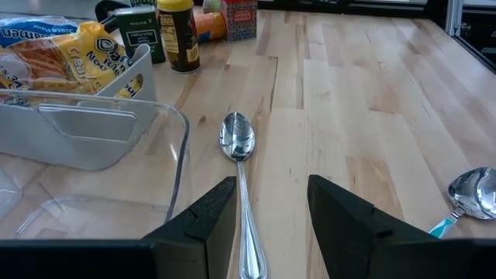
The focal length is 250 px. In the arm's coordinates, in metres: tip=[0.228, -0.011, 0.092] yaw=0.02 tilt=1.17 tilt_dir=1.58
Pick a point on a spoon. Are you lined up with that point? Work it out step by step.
Spoon: pixel (241, 167)
Going straight down, the gripper lands at: (262, 276)
Error right in the picture ≈ -0.017 m
Error up in the picture ≈ 0.102 m
Picture right, in the arm's axes = (cos(yaw), sin(yaw)) = (cos(0.02), sin(0.02)) = (1.000, 0.020)
Picture up, in the arm's axes = (-sin(yaw), cos(yaw)) = (-0.020, 1.000)
Move = error right × picture right + error up × picture up = -0.017 × (1.000, 0.020) + 0.102 × (-0.020, 1.000) = (-0.019, 0.102) m
New position = tip + move = (0.228, -0.011) + (-0.019, 0.102) = (0.209, 0.091) m
Distance to move = √((-0.019)² + 0.102²) = 0.104 m
Lined up (within 0.02 m)? 0.104 ≥ 0.02, so no
